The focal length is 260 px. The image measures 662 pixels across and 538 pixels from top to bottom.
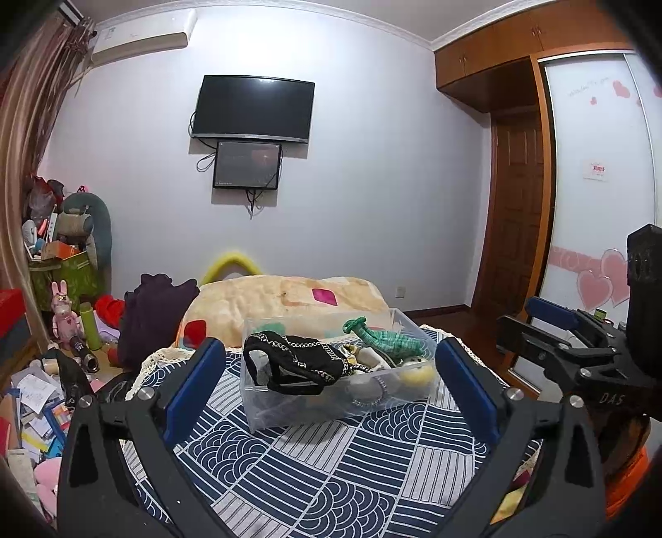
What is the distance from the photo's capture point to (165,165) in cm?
125.1

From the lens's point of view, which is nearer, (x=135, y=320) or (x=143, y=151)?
(x=135, y=320)

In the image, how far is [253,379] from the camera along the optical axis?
0.27m

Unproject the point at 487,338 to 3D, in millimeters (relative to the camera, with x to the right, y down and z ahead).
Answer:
(1330, 600, 1814)

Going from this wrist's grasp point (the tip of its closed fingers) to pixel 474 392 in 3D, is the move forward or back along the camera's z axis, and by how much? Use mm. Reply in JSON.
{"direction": "back", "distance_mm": 56}

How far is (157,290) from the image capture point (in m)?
0.71

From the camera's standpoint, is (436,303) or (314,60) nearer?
(314,60)

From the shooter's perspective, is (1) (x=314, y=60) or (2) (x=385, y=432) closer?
(2) (x=385, y=432)

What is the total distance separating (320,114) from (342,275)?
1.15 meters

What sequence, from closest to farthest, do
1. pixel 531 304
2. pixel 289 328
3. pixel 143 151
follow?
pixel 531 304, pixel 289 328, pixel 143 151

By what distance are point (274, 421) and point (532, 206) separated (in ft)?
7.48

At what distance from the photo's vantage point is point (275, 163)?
1.42 metres

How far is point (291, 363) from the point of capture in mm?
228

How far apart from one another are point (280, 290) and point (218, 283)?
24.7 centimetres

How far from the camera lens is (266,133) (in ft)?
4.45

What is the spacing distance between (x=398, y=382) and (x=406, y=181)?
178.7cm

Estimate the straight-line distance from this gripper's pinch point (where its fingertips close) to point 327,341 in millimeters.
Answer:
300

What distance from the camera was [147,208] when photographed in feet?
4.20

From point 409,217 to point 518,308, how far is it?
1.25 meters

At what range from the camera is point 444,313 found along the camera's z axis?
2.28m

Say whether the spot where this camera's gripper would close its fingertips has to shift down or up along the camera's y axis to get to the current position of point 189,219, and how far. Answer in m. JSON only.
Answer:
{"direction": "up", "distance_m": 0.338}

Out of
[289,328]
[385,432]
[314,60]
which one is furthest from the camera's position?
[314,60]

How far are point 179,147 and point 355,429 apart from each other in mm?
1680

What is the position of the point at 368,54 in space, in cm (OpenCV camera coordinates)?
(28.4, -163.7, 142.7)

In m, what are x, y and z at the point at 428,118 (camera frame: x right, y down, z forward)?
(0.794, -1.229, 1.721)

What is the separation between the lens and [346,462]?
21.1 centimetres

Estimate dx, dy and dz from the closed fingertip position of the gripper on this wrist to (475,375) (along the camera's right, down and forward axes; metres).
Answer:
(0.055, 0.006, -0.051)
